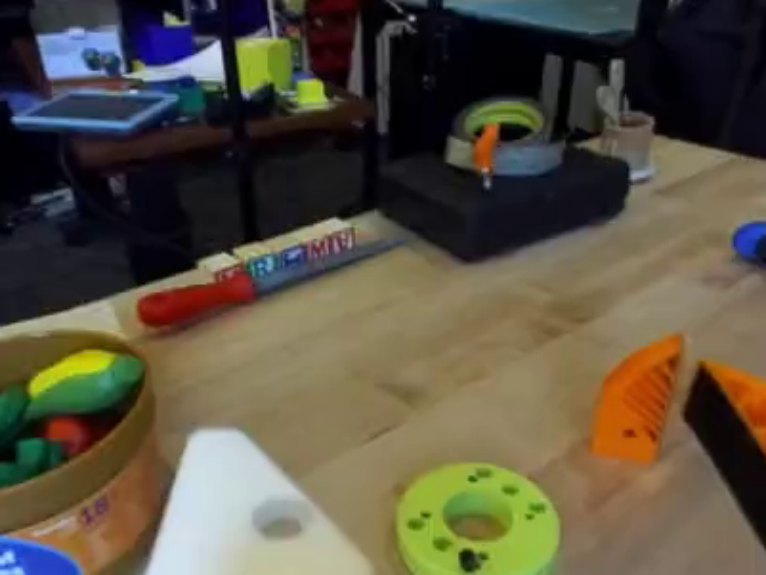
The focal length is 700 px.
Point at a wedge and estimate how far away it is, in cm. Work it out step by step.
Pixel: (640, 400)
Endpoints: (600, 387), (671, 403)
Apparent span = sqrt((671 - 600)^2 + (403 - 387)^2) = 73 px
True span ≈ 4.2 cm
Depth = focal length * true span / apparent span = 700 * 4.2 / 73 = 40.3 cm
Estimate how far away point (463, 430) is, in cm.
47.7
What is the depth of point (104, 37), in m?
1.90
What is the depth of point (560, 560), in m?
0.38
